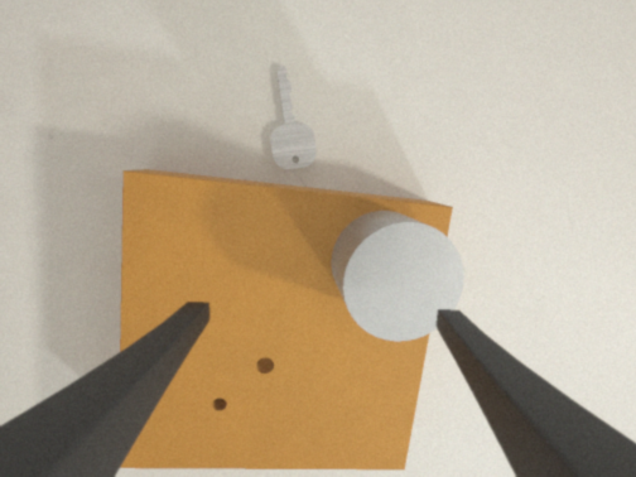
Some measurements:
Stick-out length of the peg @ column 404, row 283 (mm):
35
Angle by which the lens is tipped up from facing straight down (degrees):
13
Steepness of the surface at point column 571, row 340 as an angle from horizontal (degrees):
0
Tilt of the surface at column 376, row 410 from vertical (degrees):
90
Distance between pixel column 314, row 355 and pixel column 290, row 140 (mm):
113
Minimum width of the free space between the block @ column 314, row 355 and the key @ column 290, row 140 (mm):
8
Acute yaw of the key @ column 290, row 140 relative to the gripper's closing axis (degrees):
81
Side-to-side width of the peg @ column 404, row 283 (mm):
51
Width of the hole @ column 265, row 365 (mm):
9
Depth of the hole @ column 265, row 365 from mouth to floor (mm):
6
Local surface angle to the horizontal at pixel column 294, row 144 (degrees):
0
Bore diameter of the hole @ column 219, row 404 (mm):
7
